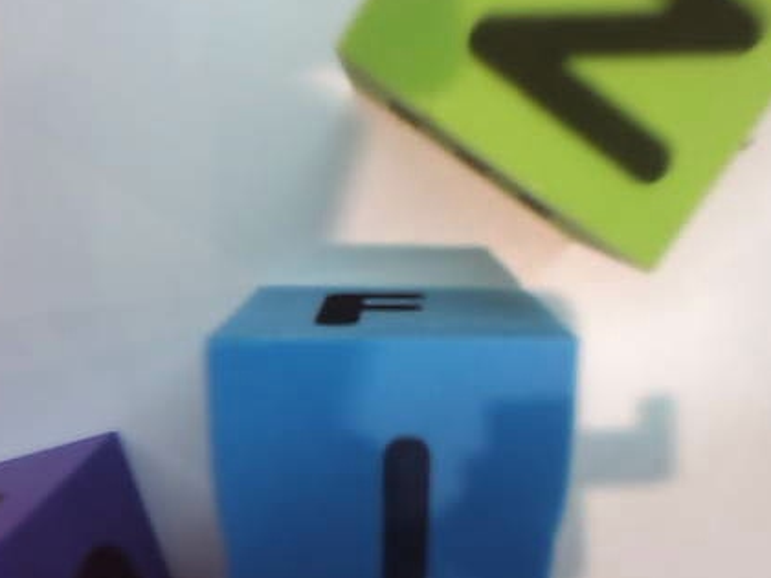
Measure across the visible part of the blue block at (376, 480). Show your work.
Real size ≈ 4.8 cm
Edges: (217, 488), (567, 471)
Apparent size = √((567 - 217)² + (488 - 471)²) = 350 px
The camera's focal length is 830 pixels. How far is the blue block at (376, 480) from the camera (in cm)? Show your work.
Distance = focal length × real size / apparent size = 830 × 4.8 / 350 = 11.4 cm
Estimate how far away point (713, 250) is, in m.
0.166
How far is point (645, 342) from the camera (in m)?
0.168
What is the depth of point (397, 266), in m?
0.159
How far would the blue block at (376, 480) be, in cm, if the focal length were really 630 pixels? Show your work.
Distance = focal length × real size / apparent size = 630 × 4.8 / 350 = 8.6 cm
